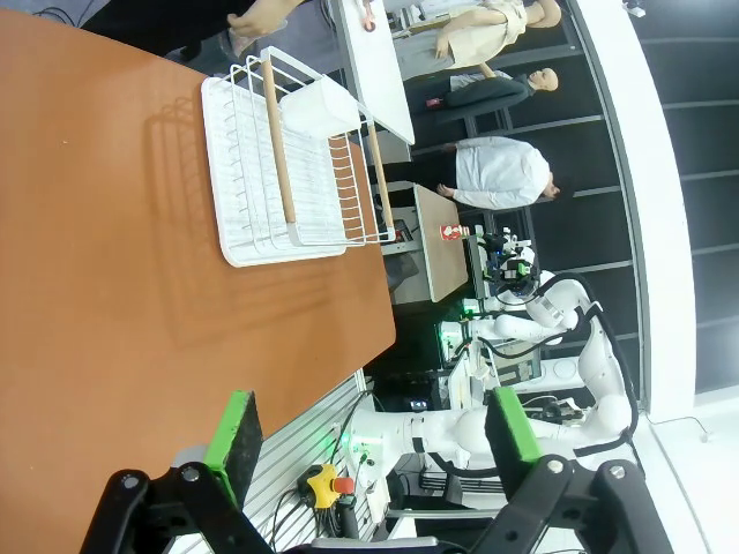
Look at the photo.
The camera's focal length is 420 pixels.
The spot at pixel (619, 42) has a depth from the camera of 3410mm.
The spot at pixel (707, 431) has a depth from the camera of 3014mm.
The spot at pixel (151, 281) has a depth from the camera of 468mm.
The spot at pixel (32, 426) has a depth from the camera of 289mm.
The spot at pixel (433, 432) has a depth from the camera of 1001mm.
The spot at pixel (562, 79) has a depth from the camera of 3980mm.
